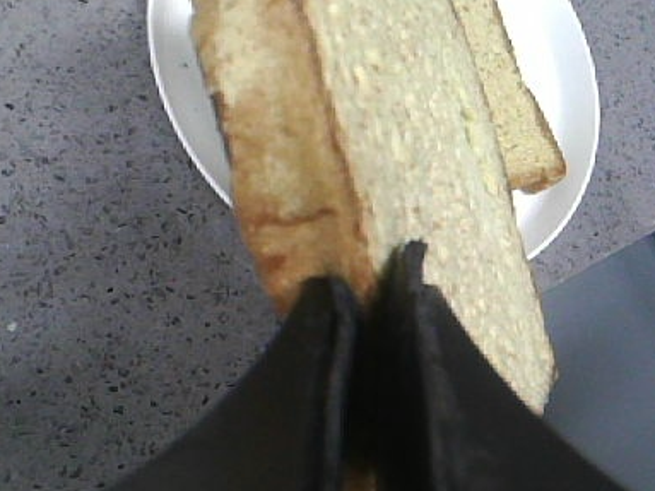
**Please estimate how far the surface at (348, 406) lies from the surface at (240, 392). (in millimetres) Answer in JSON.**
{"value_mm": 22}

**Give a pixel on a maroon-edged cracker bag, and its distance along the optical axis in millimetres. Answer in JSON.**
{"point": null, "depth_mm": null}

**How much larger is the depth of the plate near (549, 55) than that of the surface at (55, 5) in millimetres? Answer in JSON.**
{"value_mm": 58}

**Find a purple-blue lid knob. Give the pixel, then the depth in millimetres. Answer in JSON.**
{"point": null, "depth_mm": null}

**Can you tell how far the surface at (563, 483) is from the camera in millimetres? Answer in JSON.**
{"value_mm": 73}

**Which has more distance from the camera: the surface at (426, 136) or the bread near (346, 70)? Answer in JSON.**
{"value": "surface at (426, 136)"}

